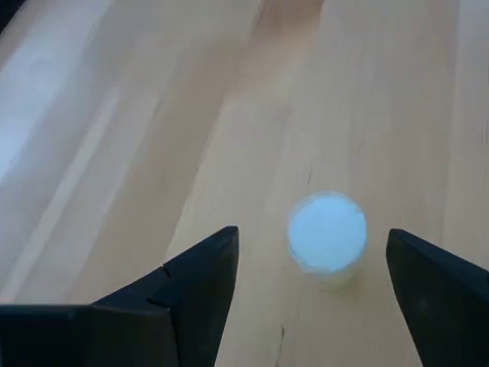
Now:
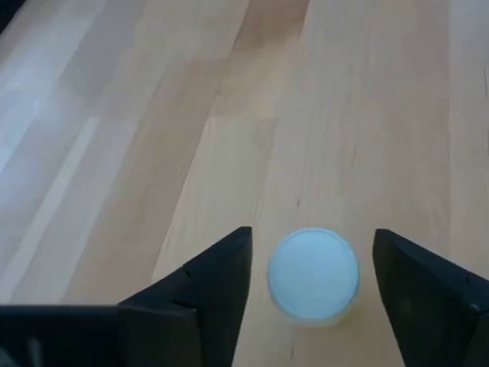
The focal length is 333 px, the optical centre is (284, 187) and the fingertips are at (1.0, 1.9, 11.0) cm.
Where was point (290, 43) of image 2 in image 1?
[307, 33]
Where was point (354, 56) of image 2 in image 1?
[366, 49]
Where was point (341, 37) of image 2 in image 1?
[355, 30]
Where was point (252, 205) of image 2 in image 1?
[262, 190]
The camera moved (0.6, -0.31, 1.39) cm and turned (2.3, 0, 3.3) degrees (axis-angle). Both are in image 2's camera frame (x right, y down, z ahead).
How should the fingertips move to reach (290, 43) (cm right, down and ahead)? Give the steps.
Match in image 1: (307, 33)
Lens distortion: small
Without the rotation = (307, 33) rotated by (-2.3, 0, -3.3) degrees = (298, 48)
Shift in x = 298 - 290 = 8 px, too small to triangulate
Depth ~ 22.5 cm
Right of the camera = (x - centre x) * depth / focal length = (290 - 284) * 22.5 / 333 = 0.4 cm
Down from the camera = (y - centre y) * depth / focal length = (43 - 187) * 22.5 / 333 = -9.7 cm
Offset = (right, down, depth) - fingertips = (0.4, -9.7, 22.5) - (1.0, 1.9, 11.0) = (-0.6, -11.6, 11.5) cm
Between the fingers? no
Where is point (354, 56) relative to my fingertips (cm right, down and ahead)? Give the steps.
Match in image 1: (366, 49)
Lens distortion: small
Without the rotation = (366, 49) rotated by (-2.3, 0, -3.3) degrees = (357, 60)
Shift in y = 60 - 56 = 4 px, too small to triangulate
Depth ~ 20.8 cm
Right of the camera = (x - centre x) * depth / focal length = (354 - 284) * 20.8 / 333 = 4.4 cm
Down from the camera = (y - centre y) * depth / focal length = (56 - 187) * 20.8 / 333 = -8.2 cm
Offset = (right, down, depth) - fingertips = (4.4, -8.2, 20.8) - (1.0, 1.9, 11.0) = (3.4, -10.1, 9.8) cm
Between the fingers? no
